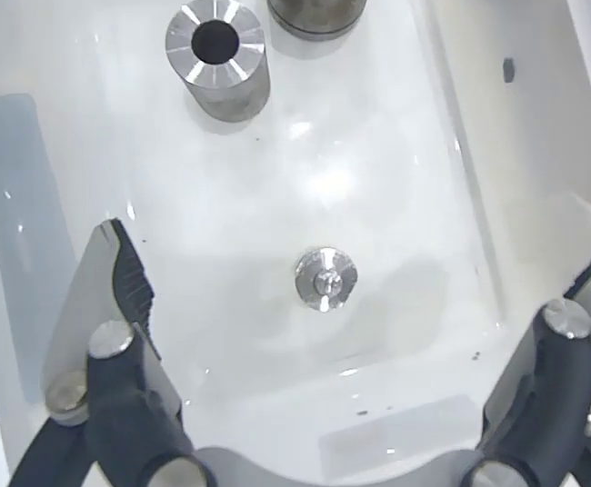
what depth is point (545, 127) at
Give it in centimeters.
Roughly 15.2 cm from the viewpoint.

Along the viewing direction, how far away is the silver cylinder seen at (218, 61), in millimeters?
Around 180 mm.

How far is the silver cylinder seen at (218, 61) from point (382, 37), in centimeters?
About 9.2 cm.

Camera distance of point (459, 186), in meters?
Somewhere near 0.218 m.

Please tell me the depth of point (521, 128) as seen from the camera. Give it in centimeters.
Looks like 17.0 cm.

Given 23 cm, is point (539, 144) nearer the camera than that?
Yes

